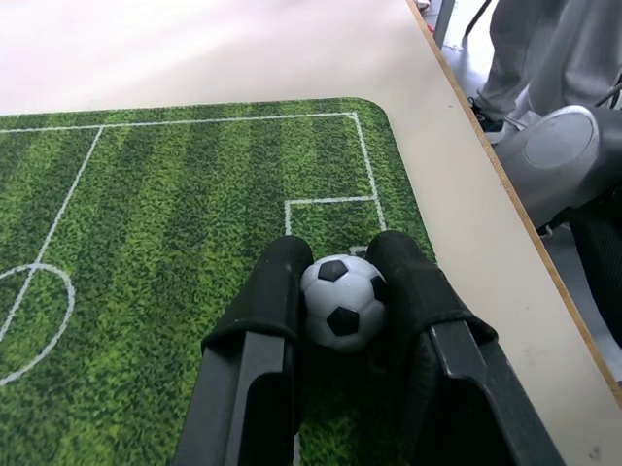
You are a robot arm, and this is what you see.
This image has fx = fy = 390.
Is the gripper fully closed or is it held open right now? It's partly open, with its fingers closed around a ball rather than touching each other.
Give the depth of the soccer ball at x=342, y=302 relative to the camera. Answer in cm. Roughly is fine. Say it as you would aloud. eight centimetres
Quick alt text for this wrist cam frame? Gripper with mini soccer ball over toy pitch
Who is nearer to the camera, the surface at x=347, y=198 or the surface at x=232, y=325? the surface at x=232, y=325
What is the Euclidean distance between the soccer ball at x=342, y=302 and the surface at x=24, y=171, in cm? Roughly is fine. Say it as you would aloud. fourteen centimetres
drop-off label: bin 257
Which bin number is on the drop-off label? The drop-off label says bin 257.
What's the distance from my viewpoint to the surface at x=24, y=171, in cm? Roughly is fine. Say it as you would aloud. fourteen centimetres
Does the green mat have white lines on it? Yes, the green mat is marked with white lines.
